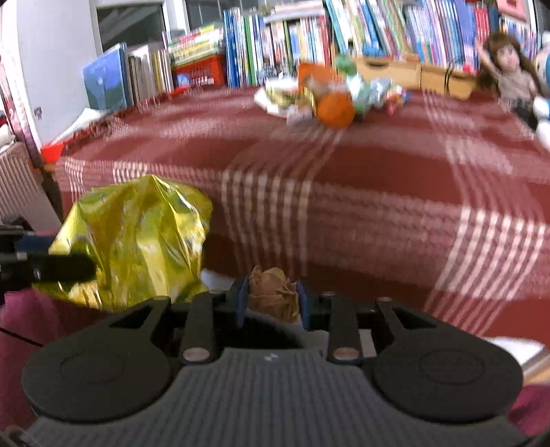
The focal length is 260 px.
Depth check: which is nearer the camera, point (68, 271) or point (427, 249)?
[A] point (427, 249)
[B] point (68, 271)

[B]

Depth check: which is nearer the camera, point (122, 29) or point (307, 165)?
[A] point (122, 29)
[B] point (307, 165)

[B]

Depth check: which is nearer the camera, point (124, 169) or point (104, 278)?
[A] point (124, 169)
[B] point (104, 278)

[B]

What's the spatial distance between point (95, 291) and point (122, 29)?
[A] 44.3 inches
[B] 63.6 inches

[A]

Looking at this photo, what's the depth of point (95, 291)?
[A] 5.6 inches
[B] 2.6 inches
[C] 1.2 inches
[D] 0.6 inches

[A]

